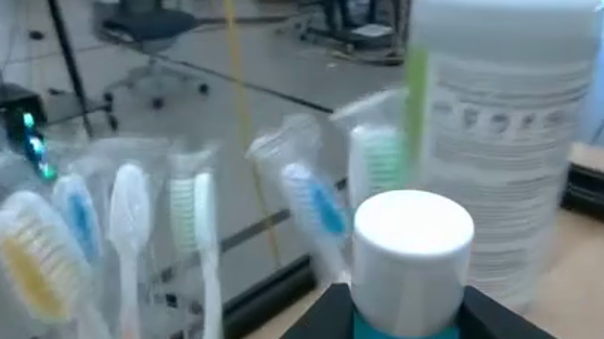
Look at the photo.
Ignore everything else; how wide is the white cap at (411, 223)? Around 2.2 cm.
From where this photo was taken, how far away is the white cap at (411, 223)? Around 9.2 cm.
